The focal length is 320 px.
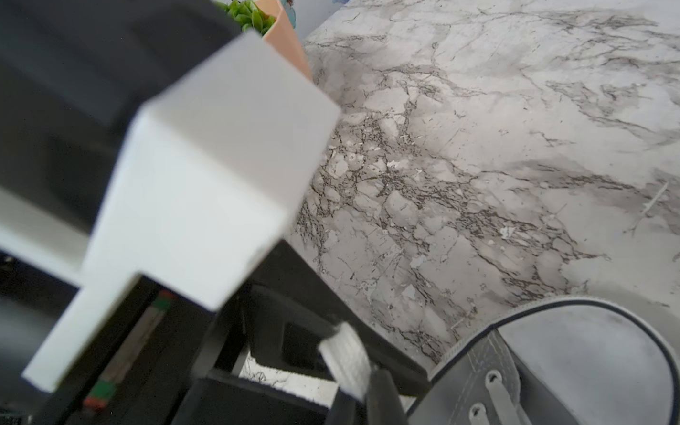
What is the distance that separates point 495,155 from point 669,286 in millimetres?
135

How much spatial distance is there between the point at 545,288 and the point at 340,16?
0.507m

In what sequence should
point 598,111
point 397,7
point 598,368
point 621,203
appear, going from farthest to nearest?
1. point 397,7
2. point 598,111
3. point 621,203
4. point 598,368

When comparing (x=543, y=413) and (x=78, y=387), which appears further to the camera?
(x=543, y=413)

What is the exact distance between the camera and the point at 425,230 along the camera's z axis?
253 millimetres

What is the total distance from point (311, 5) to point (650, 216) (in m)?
0.598

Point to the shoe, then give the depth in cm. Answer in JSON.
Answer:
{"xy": [591, 363], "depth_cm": 13.3}

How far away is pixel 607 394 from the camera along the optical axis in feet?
0.412

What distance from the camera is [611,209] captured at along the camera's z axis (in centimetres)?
20.2

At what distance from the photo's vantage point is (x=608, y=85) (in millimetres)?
253

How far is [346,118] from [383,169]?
10.1 cm

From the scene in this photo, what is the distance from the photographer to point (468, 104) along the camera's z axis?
30.8 centimetres

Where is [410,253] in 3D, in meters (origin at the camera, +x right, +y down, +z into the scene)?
(0.056, 0.029, 0.247)

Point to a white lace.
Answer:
(345,363)

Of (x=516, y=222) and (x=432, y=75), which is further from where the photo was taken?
(x=432, y=75)

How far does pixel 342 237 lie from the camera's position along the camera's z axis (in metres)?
0.284

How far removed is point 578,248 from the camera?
199 millimetres

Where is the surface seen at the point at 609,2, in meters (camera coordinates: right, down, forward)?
(0.269, -0.196, 0.305)

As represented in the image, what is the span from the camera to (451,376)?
166 mm
